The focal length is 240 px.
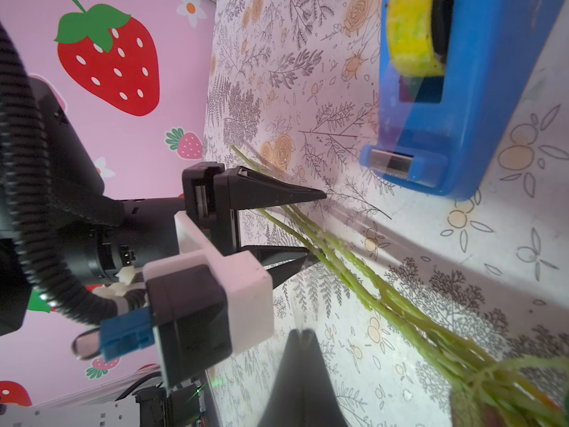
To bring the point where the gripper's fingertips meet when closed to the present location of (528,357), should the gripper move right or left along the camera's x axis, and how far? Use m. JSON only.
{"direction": "right", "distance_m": 0.099}

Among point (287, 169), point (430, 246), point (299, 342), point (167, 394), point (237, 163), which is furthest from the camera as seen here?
point (167, 394)

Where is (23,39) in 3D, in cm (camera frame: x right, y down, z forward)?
(-45.8, -28.6, 45.5)

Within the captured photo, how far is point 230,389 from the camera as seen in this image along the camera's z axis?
1.371ft

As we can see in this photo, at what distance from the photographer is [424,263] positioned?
0.140 metres

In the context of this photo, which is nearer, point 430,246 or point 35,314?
point 430,246

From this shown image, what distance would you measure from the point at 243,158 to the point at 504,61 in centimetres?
32.4

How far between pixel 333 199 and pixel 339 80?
96 millimetres

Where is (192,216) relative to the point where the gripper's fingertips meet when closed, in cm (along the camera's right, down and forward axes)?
(-6.1, -4.8, 4.7)

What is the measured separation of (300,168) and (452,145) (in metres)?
0.160

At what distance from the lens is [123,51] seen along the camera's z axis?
521mm

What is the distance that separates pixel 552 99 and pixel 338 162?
130 millimetres

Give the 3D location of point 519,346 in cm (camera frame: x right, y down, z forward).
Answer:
(10.9, 5.7, 10.3)

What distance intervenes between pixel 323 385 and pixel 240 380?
0.380m

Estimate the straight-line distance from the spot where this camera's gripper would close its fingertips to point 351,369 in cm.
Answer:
12.4

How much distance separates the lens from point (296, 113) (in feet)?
0.843

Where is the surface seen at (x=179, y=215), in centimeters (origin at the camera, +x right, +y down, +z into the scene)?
(-5.8, 0.1, 13.8)

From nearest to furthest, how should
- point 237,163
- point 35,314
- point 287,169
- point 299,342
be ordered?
point 299,342, point 287,169, point 237,163, point 35,314

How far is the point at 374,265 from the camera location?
171 mm

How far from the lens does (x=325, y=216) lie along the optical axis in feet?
0.712

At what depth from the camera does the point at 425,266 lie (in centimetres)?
13.9

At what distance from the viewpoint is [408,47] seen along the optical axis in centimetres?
9.3

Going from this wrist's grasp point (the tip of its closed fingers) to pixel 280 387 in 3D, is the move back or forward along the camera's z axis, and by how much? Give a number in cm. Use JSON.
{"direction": "back", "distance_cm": 2.9}

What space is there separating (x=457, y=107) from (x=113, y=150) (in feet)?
2.183

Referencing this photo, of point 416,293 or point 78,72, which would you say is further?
point 78,72

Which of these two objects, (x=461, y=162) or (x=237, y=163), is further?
(x=237, y=163)

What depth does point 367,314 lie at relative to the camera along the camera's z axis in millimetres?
175
